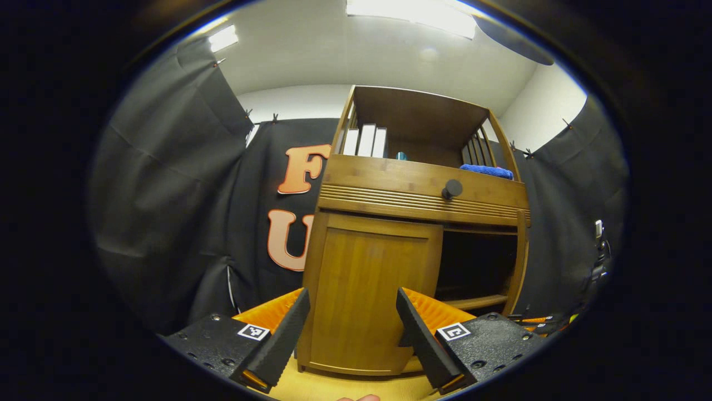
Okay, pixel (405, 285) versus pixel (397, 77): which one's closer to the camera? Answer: pixel (405, 285)
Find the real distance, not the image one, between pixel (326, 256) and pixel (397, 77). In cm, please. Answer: 209.1
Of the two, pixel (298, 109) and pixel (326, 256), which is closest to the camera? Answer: pixel (326, 256)
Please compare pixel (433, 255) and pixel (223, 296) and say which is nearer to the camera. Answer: pixel (433, 255)
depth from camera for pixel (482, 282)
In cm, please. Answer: 44.4
